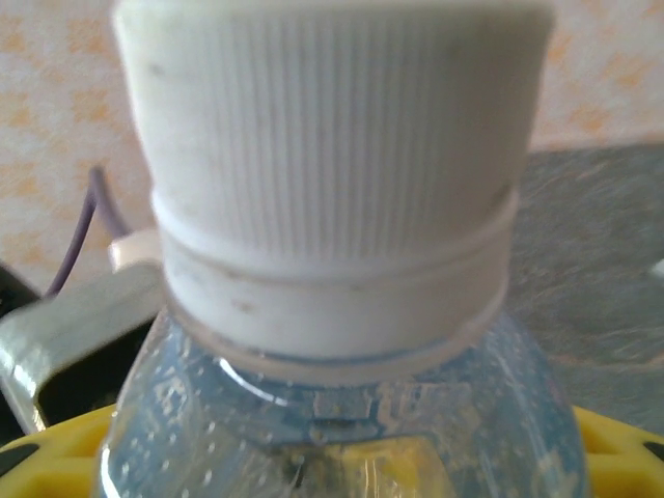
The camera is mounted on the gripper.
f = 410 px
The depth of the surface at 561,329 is 44 centimetres.
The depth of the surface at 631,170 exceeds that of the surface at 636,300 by 10 centimetres.
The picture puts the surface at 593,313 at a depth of 42 centimetres.
